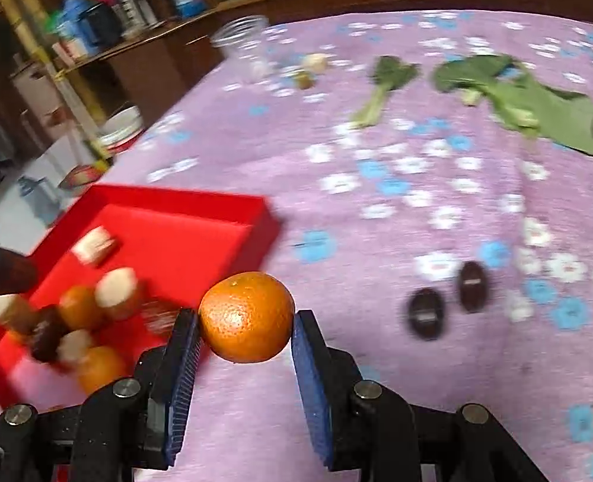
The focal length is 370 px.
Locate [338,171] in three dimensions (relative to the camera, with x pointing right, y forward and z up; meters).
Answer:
(0.036, 0.302, 0.057)

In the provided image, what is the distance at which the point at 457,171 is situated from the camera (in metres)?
0.264

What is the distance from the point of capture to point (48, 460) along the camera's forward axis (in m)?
0.055

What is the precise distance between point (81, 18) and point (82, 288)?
165.4 centimetres

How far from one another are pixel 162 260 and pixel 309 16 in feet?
4.034

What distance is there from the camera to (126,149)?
1.775m

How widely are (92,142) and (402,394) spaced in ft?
7.670

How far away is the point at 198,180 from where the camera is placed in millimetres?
353

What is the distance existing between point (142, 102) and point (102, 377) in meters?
1.734

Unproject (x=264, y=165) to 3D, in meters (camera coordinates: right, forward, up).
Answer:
(-0.029, 0.335, 0.070)

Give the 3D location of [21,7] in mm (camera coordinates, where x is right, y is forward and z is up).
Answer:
(-1549, 1333, 1376)

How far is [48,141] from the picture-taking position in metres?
2.987

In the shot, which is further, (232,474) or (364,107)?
(364,107)

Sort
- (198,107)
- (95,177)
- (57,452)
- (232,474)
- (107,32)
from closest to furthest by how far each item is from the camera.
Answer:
(57,452)
(232,474)
(198,107)
(107,32)
(95,177)

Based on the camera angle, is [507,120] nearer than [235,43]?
Yes

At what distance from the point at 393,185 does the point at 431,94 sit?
5.80 inches

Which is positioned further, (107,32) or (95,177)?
(95,177)

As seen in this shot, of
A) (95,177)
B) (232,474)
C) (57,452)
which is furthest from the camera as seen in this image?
(95,177)

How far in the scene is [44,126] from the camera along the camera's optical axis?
3044 millimetres

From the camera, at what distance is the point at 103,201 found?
36.7 cm

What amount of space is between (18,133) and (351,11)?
11.112ft

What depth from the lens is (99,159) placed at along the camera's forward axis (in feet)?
6.705

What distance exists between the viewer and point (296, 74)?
1.379ft
